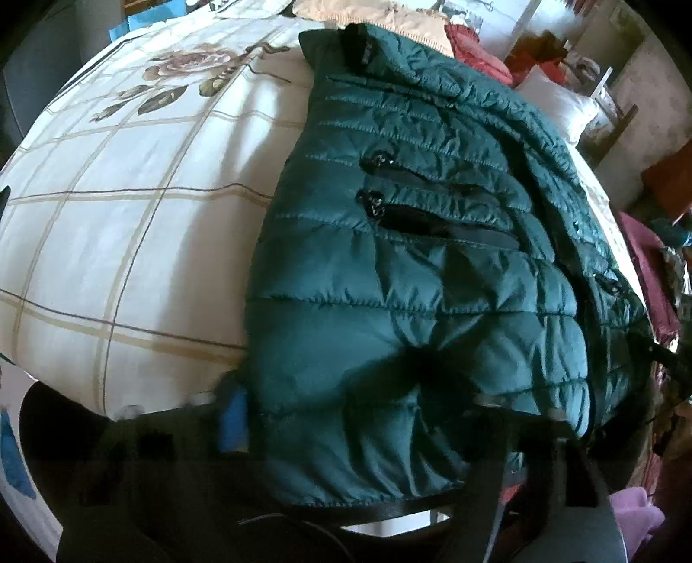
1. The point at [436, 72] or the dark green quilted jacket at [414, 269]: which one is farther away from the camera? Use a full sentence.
Between the point at [436, 72] and the dark green quilted jacket at [414, 269], the one lying at greater depth is the point at [436, 72].
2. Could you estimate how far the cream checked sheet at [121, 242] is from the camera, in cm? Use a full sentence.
From the viewpoint of this photo, the cream checked sheet at [121, 242] is 12.3 centimetres away.
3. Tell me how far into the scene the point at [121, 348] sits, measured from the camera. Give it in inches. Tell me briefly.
The point at [121, 348] sits 3.9 inches from the camera.
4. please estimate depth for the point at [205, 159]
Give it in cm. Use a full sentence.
The camera is separated from the point at [205, 159] by 16.2 centimetres.
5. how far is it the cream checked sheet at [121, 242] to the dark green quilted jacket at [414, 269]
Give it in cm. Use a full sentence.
Measured point to point, the cream checked sheet at [121, 242] and the dark green quilted jacket at [414, 269] are 17.3 centimetres apart.
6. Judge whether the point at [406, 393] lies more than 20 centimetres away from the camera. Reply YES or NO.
NO
